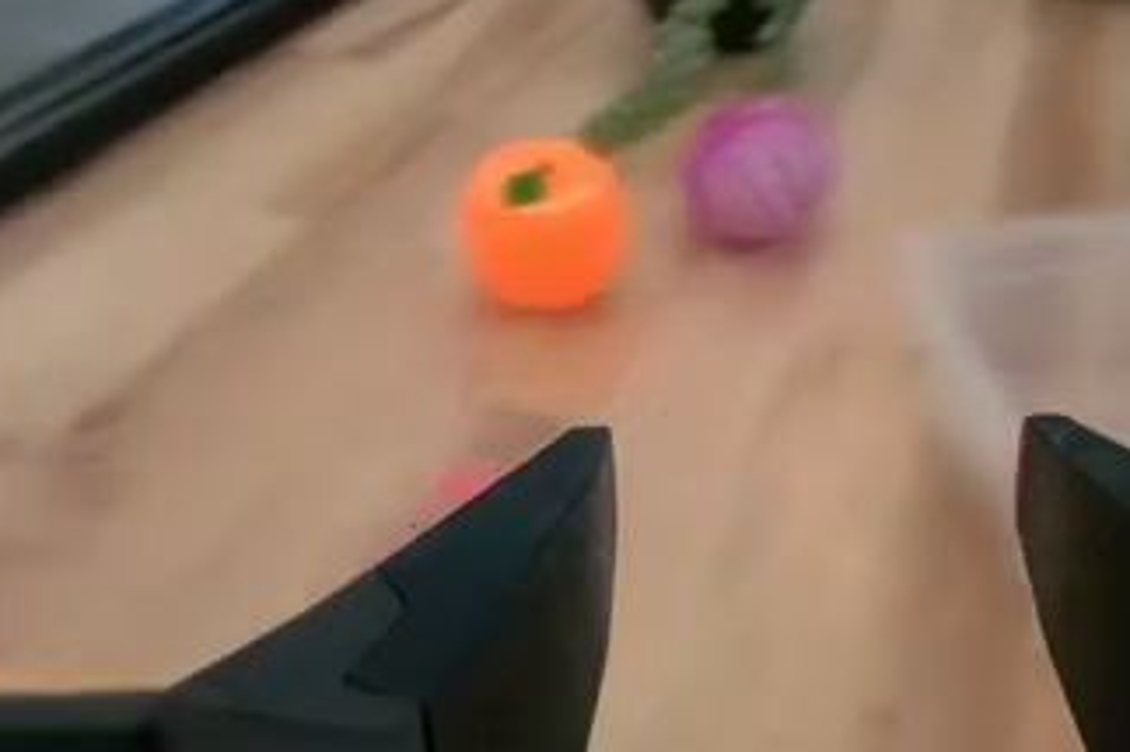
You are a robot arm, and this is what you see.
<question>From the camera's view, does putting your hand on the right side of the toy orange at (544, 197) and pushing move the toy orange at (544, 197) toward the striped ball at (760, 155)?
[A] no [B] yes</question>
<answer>A</answer>
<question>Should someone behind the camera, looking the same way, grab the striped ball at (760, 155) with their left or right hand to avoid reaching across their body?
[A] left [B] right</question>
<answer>B</answer>
